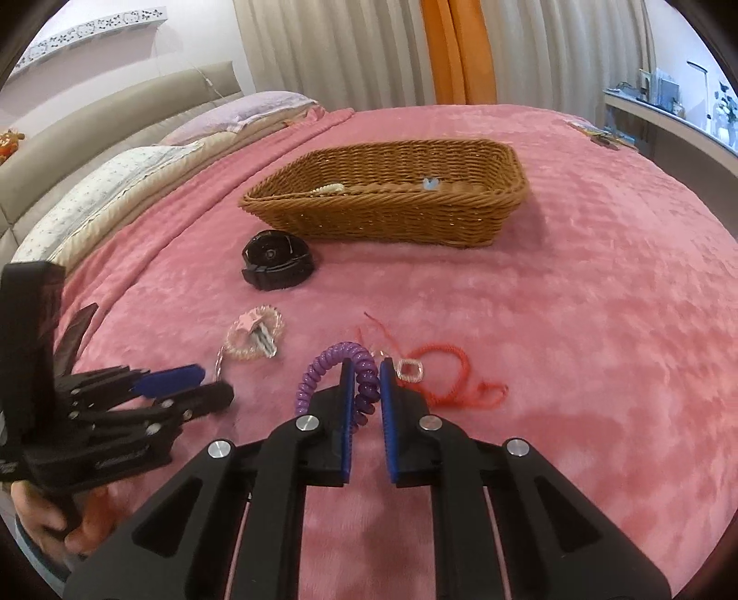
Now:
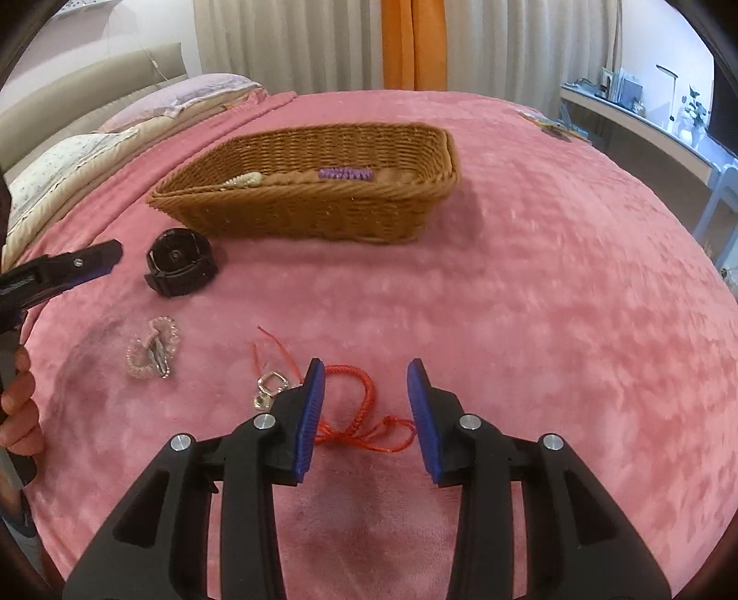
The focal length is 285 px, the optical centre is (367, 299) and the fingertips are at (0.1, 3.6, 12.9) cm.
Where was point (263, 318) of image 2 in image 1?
[365, 307]
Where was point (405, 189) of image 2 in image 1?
[487, 198]
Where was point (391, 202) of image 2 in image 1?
[475, 210]
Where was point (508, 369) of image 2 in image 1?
[574, 348]
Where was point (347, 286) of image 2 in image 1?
[438, 282]
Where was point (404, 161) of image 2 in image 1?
[473, 175]
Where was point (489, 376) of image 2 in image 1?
[560, 353]
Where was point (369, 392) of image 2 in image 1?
[464, 364]
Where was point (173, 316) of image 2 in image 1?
[275, 306]
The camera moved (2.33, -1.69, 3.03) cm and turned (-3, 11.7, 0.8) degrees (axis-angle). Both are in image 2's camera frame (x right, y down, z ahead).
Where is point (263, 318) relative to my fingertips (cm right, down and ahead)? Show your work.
In image 1: (365, 307)
Lens distortion: too large to triangulate
Estimated depth ~ 17.4 cm
Right of the camera ~ -6.7 cm
Down from the camera ~ 1.2 cm
Offset = (right, down, depth) - fingertips = (-6.7, 1.2, 17.4) - (0.1, 3.6, 12.9) = (-6.8, -2.4, 4.5) cm
Between the fingers? no
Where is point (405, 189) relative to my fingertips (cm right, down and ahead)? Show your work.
In image 1: (487, 198)
Lens distortion: too large to triangulate
Estimated depth ~ 15.7 cm
Right of the camera ~ 2.2 cm
Down from the camera ~ -6.5 cm
Offset = (right, down, depth) - fingertips = (2.2, -6.5, 15.7) - (0.1, 3.6, 12.9) = (2.1, -10.1, 2.8) cm
Between the fingers? no
